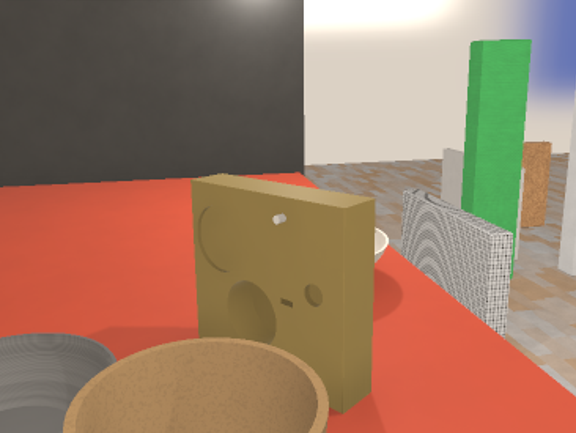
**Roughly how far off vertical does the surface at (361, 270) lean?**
0°

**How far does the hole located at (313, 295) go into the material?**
0.5 centimetres

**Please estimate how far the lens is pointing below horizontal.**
15°

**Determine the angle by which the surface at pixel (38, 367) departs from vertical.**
34°

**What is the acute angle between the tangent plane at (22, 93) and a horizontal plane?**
90°

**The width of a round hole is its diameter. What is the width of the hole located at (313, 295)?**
1.6 centimetres

